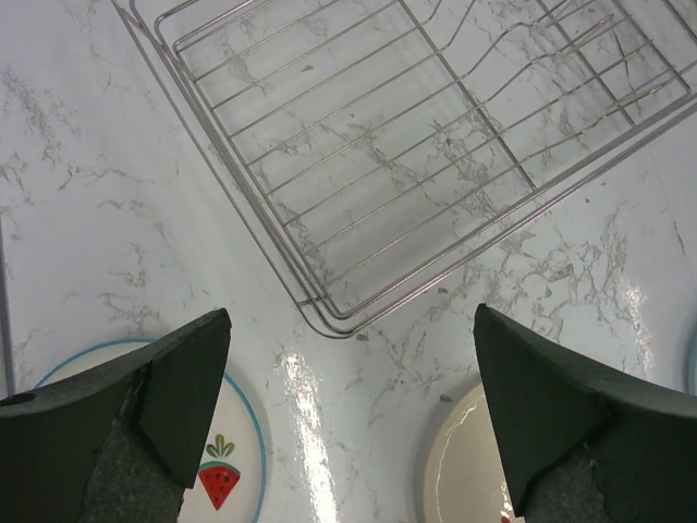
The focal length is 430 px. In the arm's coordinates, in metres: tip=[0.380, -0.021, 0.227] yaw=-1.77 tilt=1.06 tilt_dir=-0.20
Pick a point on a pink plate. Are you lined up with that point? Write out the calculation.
Pink plate: pixel (463, 469)
Where the gripper would land if it went straight down: (353, 331)
Offset right in the picture ≈ 0.089 m
Offset up in the picture ≈ -0.111 m
Picture right, in the arm's axes = (cos(yaw), sin(yaw)) = (cos(-1.77), sin(-1.77)) = (-0.198, -0.980)
Picture up, in the arm's axes = (-sin(yaw), cos(yaw)) = (0.980, -0.198)
Move = offset right × picture right + offset up × picture up = 0.089 × (-0.198, -0.980) + (-0.111) × (0.980, -0.198) = (-0.126, -0.065) m
New position = tip + move = (0.380, -0.021) + (-0.126, -0.065) = (0.254, -0.086) m
Distance to move = √((-0.126)² + (-0.065)²) = 0.142 m
Lined up (within 0.02 m)? 0.142 ≥ 0.02, so no
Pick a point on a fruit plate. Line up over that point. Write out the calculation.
Fruit plate: pixel (245, 458)
Where the gripper would land if it went straight down: (353, 331)
Offset right in the picture ≈ -0.087 m
Offset up in the picture ≈ -0.100 m
Picture right, in the arm's axes = (cos(yaw), sin(yaw)) = (cos(-1.77), sin(-1.77)) = (-0.198, -0.980)
Picture up, in the arm's axes = (-sin(yaw), cos(yaw)) = (0.980, -0.198)
Move = offset right × picture right + offset up × picture up = -0.087 × (-0.198, -0.980) + (-0.100) × (0.980, -0.198) = (-0.081, 0.105) m
New position = tip + move = (0.380, -0.021) + (-0.081, 0.105) = (0.299, 0.084) m
Distance to move = √((-0.081)² + 0.105²) = 0.133 m
Lined up before the move (within 0.02 m)? 0.133 ≥ 0.02, so no
